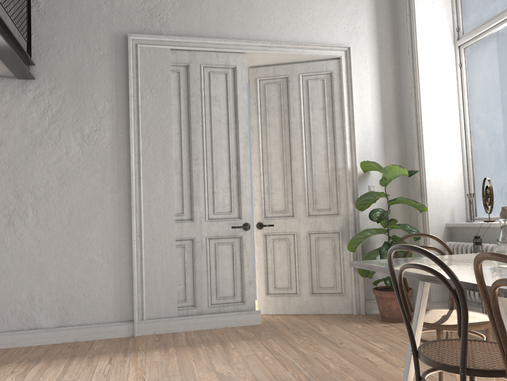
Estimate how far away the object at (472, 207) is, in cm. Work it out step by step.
Edge pixels: (470, 193), (474, 221)
True span ≈ 28.6 cm
Span in pixels = √((474 − 470)² + (221 − 193)²) = 28 px
Focal length ≈ 440 px
Distance = focal length × true span / span in pixels = 440 × 28.6 / 28 = 449.4 cm
